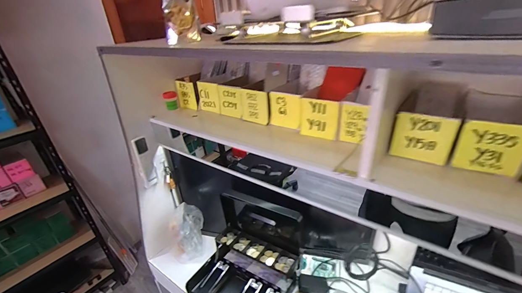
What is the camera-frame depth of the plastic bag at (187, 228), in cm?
97.7
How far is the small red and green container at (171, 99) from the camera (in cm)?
84.8
